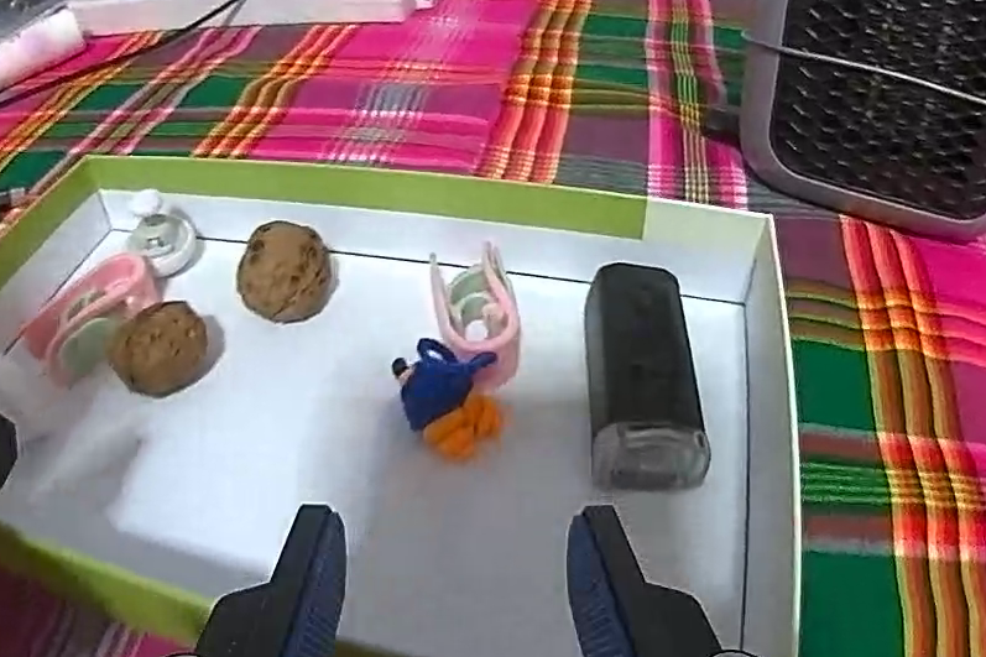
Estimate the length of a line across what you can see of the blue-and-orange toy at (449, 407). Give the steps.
Physical size ≈ 3.0 cm
Opposite edges: (441, 343), (456, 459)
Size in pixels = √((456 - 441)² + (459 - 343)²) = 117 px
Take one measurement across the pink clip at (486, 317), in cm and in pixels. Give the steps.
Physical size ≈ 2.2 cm
Opposite edges: (438, 328), (518, 311)
Size in pixels = √((518 - 438)² + (328 - 311)²) = 82 px
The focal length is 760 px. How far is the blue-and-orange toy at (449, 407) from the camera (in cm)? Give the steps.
Distance = focal length × physical size / size in pixels = 760 × 3.0 / 117 = 19.5 cm
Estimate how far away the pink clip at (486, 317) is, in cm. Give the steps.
Distance = focal length × physical size / size in pixels = 760 × 2.2 / 82 = 20.4 cm
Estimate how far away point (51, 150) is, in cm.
34.0
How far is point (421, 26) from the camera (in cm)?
41.4
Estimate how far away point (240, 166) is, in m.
0.241
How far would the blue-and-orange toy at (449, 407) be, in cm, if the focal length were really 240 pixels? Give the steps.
Distance = focal length × physical size / size in pixels = 240 × 3.0 / 117 = 6.2 cm
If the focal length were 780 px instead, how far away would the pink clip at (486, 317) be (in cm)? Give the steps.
Distance = focal length × physical size / size in pixels = 780 × 2.2 / 82 = 20.9 cm
